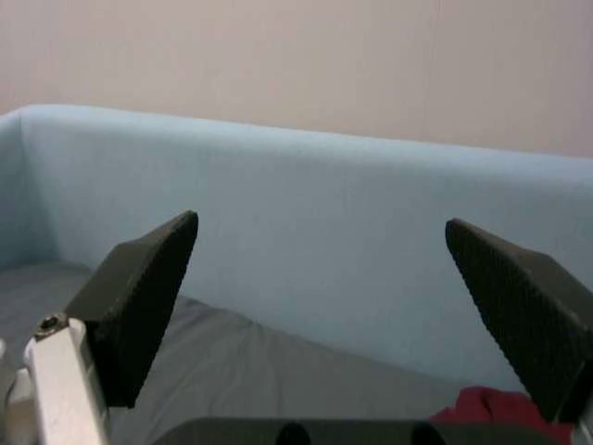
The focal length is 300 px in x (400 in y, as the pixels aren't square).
Guess how far the point at (540, 314) is from the lens.
Answer:
8.0 centimetres.
Checking: how far is the point at (145, 267) from my camera right now?
Answer:
8.8 centimetres.
Which sits closer to the camera, the point at (464, 255) or the point at (576, 338), in this frame?
Answer:
The point at (576, 338).
